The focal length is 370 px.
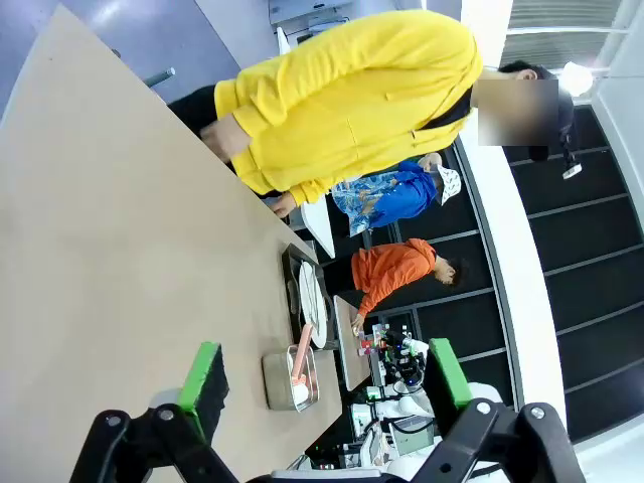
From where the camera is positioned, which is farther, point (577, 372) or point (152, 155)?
point (577, 372)

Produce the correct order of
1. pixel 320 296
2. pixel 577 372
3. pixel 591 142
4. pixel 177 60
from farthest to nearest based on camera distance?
pixel 591 142
pixel 577 372
pixel 177 60
pixel 320 296

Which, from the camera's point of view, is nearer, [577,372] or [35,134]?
[35,134]

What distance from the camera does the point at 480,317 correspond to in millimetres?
3611

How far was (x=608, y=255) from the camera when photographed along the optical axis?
10.586ft

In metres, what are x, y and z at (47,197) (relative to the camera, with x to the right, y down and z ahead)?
(-0.239, -0.043, 0.256)

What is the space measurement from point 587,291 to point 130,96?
169.06 inches

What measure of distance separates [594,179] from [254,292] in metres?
4.371

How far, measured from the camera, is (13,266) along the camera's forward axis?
210 millimetres

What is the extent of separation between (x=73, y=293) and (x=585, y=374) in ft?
14.462

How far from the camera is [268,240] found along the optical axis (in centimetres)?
84.0

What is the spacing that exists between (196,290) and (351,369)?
1841 mm

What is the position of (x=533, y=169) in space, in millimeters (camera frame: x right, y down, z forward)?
(2408, -875, 3605)

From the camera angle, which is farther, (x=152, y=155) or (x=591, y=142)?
(x=591, y=142)

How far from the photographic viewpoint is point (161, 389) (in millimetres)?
356

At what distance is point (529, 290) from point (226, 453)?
371.0 centimetres

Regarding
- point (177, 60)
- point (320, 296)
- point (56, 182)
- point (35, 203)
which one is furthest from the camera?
point (177, 60)

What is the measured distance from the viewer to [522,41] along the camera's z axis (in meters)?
2.953

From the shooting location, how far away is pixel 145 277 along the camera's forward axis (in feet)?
1.252

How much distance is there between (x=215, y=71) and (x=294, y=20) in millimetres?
905

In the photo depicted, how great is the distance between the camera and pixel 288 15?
2909mm

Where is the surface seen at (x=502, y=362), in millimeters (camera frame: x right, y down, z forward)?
(1954, 1249, 3479)

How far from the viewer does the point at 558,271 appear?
335.9cm
